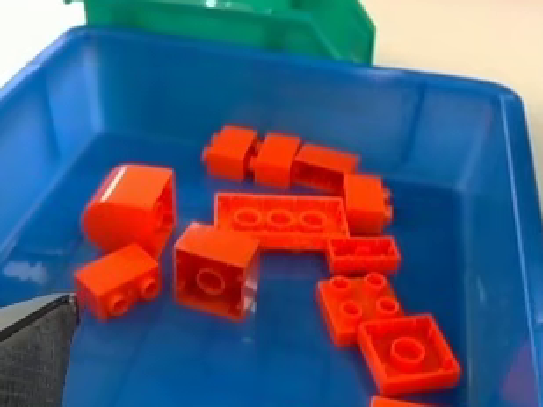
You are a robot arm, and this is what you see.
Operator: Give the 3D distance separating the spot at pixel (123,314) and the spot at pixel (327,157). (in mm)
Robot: 138 mm
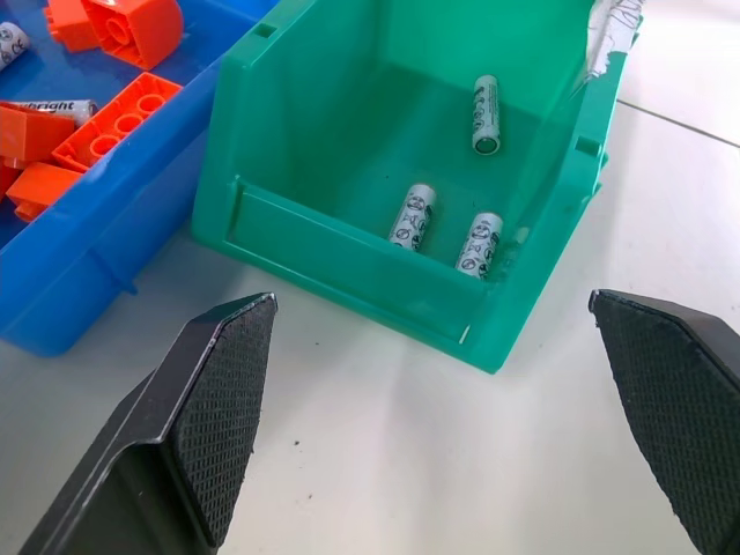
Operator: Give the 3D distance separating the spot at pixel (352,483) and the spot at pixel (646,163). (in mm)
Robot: 248 mm
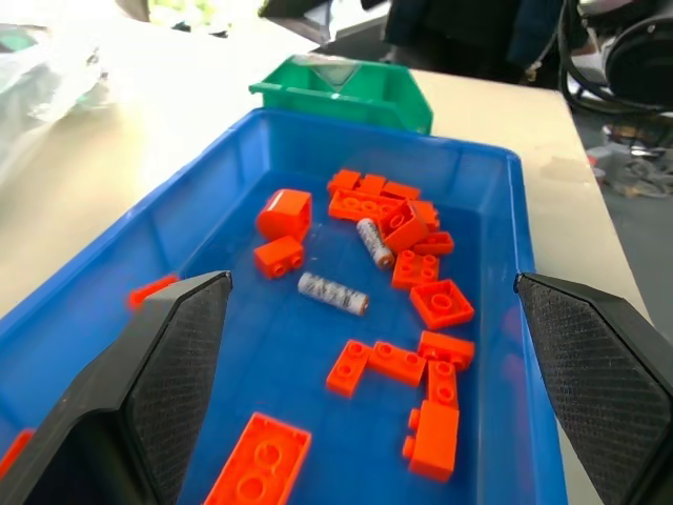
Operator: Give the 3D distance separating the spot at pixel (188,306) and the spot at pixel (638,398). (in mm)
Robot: 75 mm
